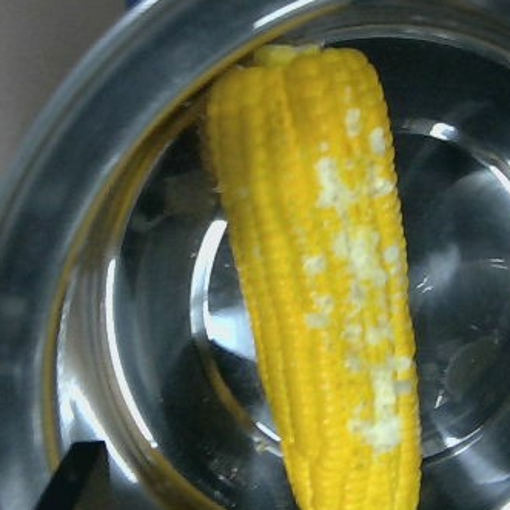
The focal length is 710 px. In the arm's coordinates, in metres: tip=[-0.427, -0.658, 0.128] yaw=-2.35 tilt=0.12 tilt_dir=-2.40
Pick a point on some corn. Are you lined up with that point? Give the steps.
Corn: at (298, 119)
Where the gripper would land: (293, 386)
Error right in the picture ≈ 0.001 m
Error up in the picture ≈ 0.074 m
Picture right, in the arm's axes = (cos(yaw), sin(yaw)) = (cos(-2.35), sin(-2.35)) = (-0.703, -0.711)
Picture up, in the arm's axes = (-sin(yaw), cos(yaw)) = (0.711, -0.703)
Move = error right × picture right + error up × picture up = 0.001 × (-0.703, -0.711) + 0.074 × (0.711, -0.703) = (0.052, -0.053) m
New position = tip + move = (-0.427, -0.658) + (0.052, -0.053) = (-0.375, -0.711) m
Distance to move = √(0.052² + (-0.053)²) = 0.074 m
Lined up (within 0.02 m)? 0.074 ≥ 0.02, so no
